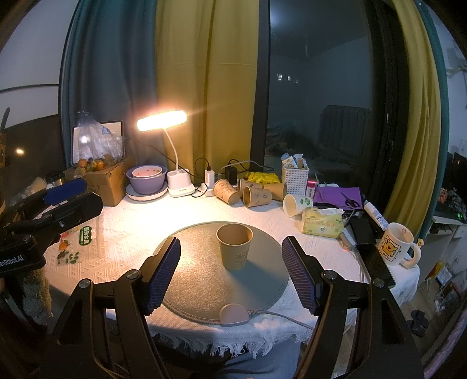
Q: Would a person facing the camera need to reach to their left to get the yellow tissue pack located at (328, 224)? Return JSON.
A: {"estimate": "yes"}
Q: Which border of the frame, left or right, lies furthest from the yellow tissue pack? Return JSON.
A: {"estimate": "left"}
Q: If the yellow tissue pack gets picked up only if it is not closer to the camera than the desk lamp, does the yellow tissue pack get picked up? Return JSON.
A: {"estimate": "no"}
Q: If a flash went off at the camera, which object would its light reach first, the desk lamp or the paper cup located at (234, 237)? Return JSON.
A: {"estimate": "the paper cup"}
